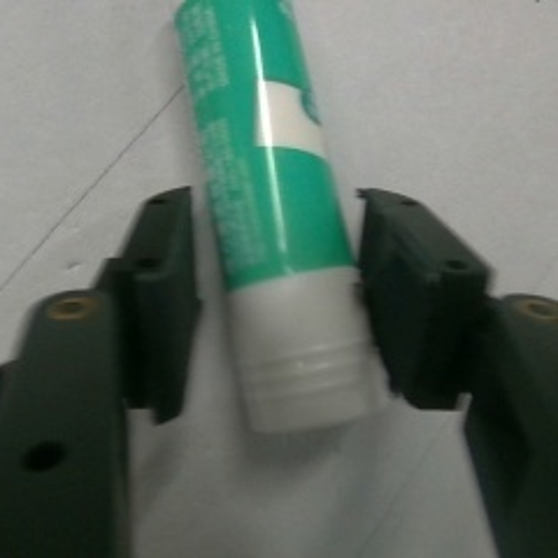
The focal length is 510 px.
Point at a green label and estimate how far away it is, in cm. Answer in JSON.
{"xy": [270, 187], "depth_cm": 9.0}
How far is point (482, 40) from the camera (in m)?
0.123
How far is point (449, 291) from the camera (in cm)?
7.0
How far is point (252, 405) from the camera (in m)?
0.094
